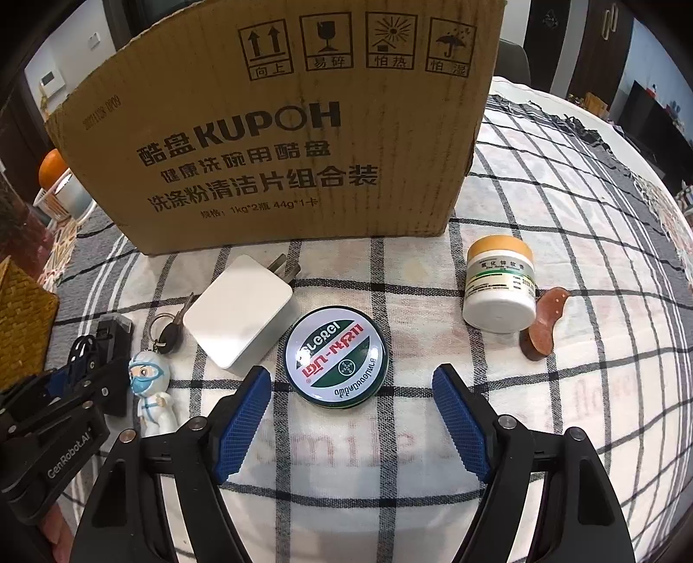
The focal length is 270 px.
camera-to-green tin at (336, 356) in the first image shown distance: 0.115 meters
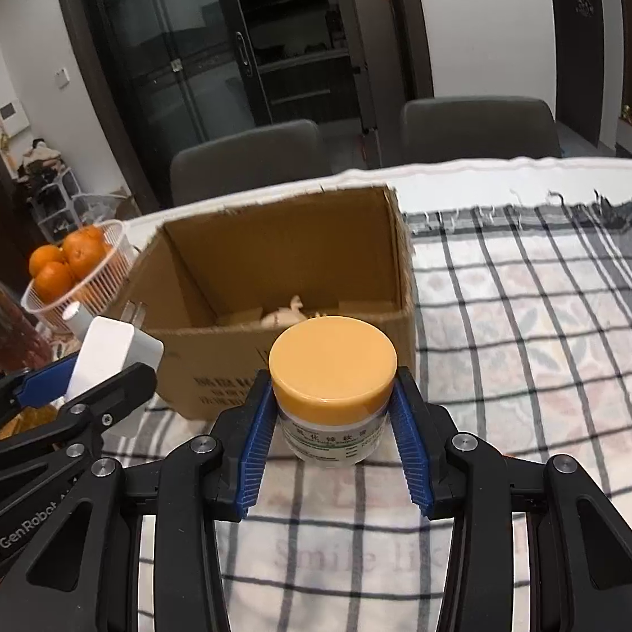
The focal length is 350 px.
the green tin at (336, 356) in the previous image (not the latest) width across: 0.046 meters
